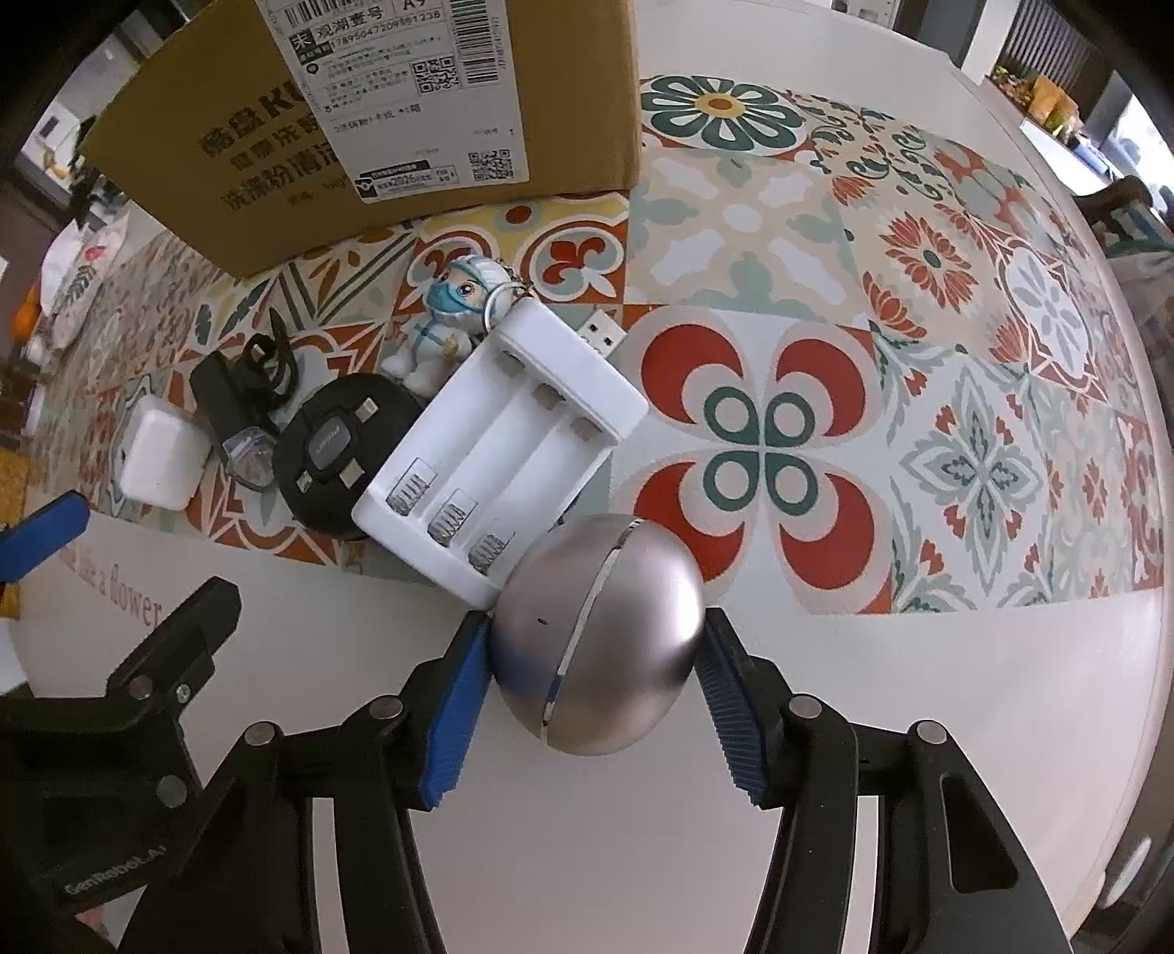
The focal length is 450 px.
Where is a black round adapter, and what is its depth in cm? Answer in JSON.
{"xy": [342, 456], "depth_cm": 11.8}
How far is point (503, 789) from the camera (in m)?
0.12
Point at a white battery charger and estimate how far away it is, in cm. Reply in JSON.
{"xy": [503, 448], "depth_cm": 12.1}
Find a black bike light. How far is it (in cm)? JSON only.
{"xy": [243, 412], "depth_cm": 13.1}
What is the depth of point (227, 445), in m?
0.12
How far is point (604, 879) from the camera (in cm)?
11.4
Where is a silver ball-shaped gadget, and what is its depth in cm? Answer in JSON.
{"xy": [599, 635], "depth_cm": 9.8}
